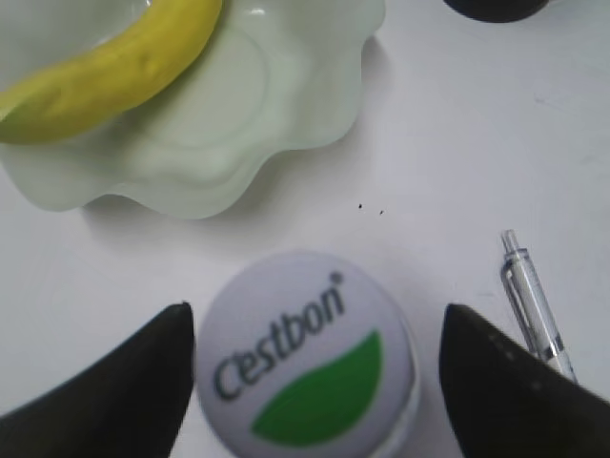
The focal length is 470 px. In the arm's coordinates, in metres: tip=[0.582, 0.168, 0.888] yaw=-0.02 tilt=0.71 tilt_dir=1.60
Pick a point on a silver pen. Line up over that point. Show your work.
Silver pen: at (534, 305)
Where the gripper would land: (316, 348)
Gap right in the picture ≈ 0.106 m
Gap up in the picture ≈ 0.028 m
Picture right, in the arm's axes = (cos(yaw), sin(yaw)) = (cos(-0.02), sin(-0.02)) = (1.000, -0.020)
Picture up, in the arm's axes = (-sin(yaw), cos(yaw)) = (0.020, 1.000)
Move = gap right × picture right + gap up × picture up = 0.106 × (1.000, -0.020) + 0.028 × (0.020, 1.000) = (0.107, 0.026) m
New position = tip + move = (0.582, 0.168) + (0.107, 0.026) = (0.689, 0.194) m
Distance to move = √(0.107² + 0.026²) = 0.110 m
Lined up to begin with (within 0.02 m)? 0.110 ≥ 0.02, so no
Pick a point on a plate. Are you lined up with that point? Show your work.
Plate: at (287, 106)
Where the gripper would land: (316, 348)
Gap right in the picture ≈ -0.020 m
Gap up in the picture ≈ 0.143 m
Picture right, in the arm's axes = (cos(yaw), sin(yaw)) = (cos(-0.02), sin(-0.02)) = (1.000, -0.020)
Picture up, in the arm's axes = (-sin(yaw), cos(yaw)) = (0.020, 1.000)
Move = gap right × picture right + gap up × picture up = -0.020 × (1.000, -0.020) + 0.143 × (0.020, 1.000) = (-0.017, 0.143) m
New position = tip + move = (0.582, 0.168) + (-0.017, 0.143) = (0.565, 0.311) m
Distance to move = √((-0.017)² + 0.143²) = 0.144 m
Lined up (within 0.02 m)? 0.144 ≥ 0.02, so no
